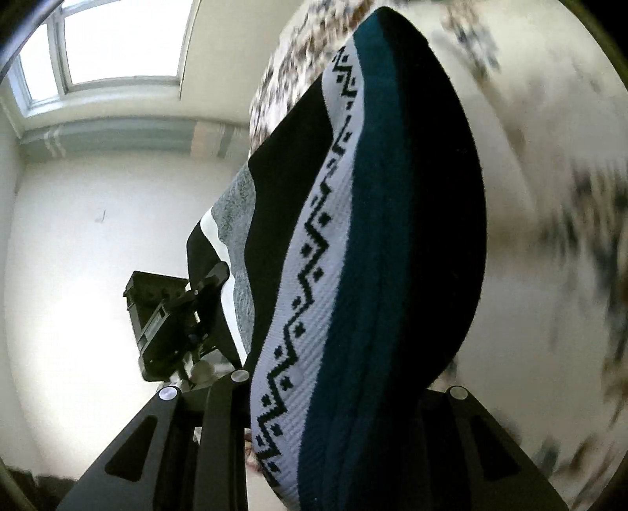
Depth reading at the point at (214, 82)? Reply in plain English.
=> About 1019 mm.
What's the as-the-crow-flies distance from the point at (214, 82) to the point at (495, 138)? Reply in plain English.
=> Around 1527 mm, point to point.
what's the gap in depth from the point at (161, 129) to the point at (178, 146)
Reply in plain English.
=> Around 208 mm, I think.
